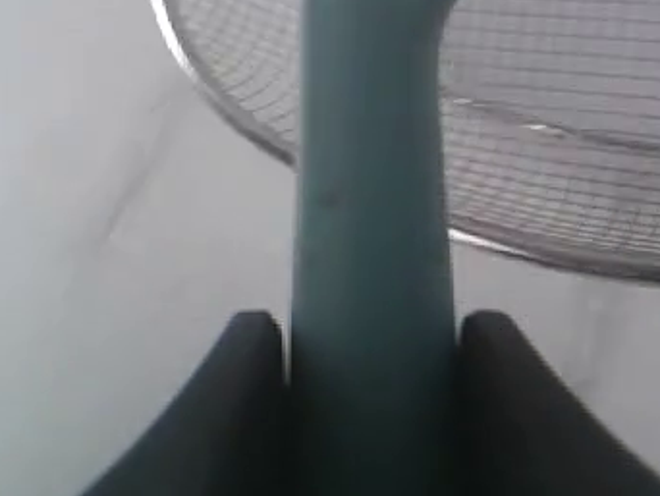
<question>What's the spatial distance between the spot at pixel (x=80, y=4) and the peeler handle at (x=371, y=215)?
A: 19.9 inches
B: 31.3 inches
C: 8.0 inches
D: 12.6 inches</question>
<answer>D</answer>
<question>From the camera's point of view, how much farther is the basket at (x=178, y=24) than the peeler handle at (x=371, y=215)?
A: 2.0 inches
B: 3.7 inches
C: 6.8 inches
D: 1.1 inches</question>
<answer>C</answer>
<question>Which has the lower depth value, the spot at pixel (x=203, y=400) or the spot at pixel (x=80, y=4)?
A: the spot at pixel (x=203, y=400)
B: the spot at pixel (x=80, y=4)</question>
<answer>A</answer>
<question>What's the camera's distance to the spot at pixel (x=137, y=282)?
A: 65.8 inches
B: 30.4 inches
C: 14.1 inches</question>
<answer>C</answer>
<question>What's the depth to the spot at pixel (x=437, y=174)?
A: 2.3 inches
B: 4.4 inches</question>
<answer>B</answer>
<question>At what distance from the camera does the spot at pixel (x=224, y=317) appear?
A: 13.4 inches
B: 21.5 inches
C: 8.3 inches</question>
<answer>A</answer>
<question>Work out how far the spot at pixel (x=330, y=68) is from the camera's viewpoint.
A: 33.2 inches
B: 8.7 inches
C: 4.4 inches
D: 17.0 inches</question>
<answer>C</answer>
